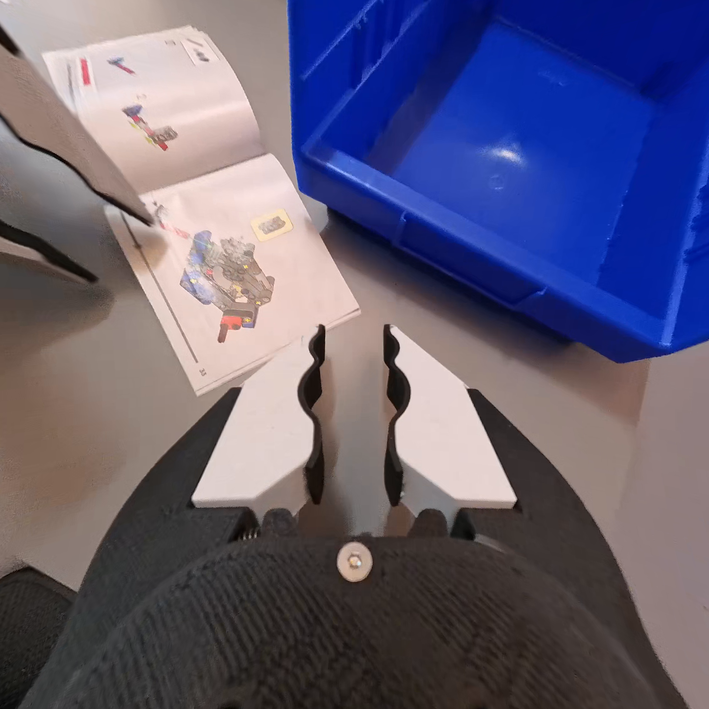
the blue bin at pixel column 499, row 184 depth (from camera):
0.22 m
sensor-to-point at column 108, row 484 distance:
0.14 m
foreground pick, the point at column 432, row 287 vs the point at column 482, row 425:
The point at column 482, row 425
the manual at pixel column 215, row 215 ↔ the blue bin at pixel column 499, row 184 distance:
0.20 m
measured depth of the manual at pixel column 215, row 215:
0.19 m
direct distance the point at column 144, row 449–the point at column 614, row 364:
0.28 m
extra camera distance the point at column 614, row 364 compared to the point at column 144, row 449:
0.04 m
